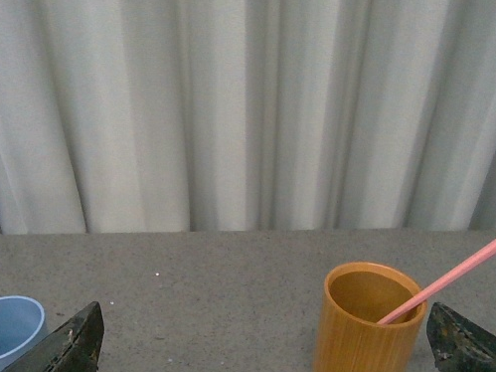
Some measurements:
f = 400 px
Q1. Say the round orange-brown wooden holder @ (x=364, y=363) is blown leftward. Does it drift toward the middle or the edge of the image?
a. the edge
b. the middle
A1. b.

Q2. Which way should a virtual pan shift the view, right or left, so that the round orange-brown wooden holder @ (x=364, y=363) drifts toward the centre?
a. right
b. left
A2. a.

